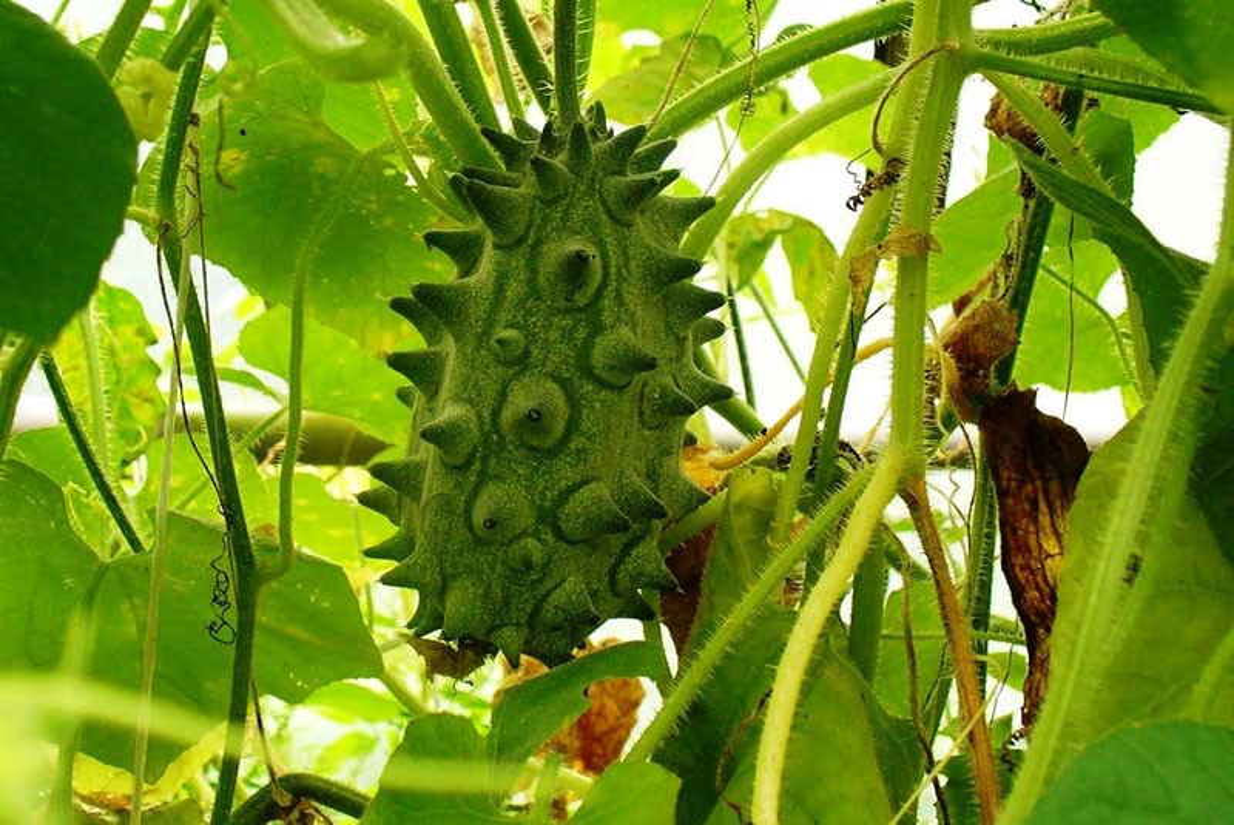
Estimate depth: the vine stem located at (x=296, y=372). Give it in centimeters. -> Approximately 49.0 centimeters
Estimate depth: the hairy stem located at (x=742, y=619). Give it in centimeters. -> Approximately 42.0 centimeters
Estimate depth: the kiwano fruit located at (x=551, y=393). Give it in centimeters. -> Approximately 43.1 centimeters
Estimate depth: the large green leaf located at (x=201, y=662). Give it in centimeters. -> Approximately 50.1 centimeters
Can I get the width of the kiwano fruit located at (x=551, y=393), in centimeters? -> Approximately 6.9 centimeters
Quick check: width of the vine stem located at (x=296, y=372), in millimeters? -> Approximately 4 millimeters
